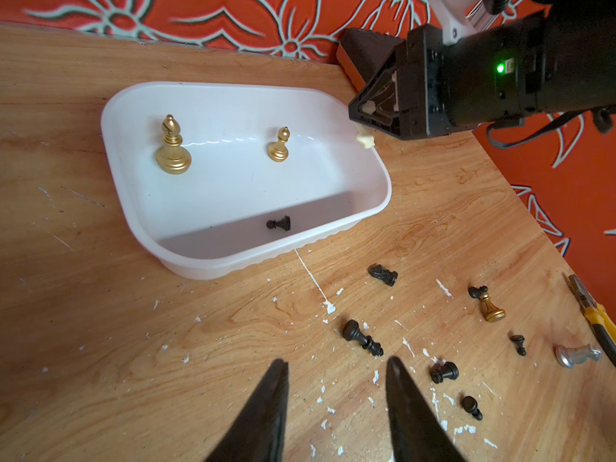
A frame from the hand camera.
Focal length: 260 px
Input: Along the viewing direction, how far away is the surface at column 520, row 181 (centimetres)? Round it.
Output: 58 cm
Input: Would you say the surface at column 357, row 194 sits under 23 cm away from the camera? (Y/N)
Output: N
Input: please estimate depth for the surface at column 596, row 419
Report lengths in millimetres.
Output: 328 mm
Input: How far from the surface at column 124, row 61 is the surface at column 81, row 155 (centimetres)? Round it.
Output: 13 cm
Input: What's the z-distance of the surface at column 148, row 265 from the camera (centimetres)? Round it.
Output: 23 cm
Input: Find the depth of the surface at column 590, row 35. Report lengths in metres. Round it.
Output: 0.11 m
